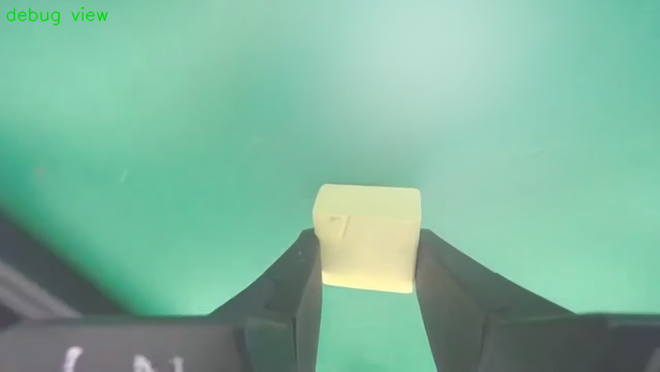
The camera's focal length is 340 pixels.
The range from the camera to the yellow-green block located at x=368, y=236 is 95 mm.
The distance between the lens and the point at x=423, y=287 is 90 mm.
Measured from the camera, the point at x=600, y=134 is 108 mm away.
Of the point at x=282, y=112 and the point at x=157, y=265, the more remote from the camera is the point at x=157, y=265.
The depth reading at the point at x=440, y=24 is 93 mm.
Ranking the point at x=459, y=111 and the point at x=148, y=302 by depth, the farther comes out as the point at x=148, y=302.
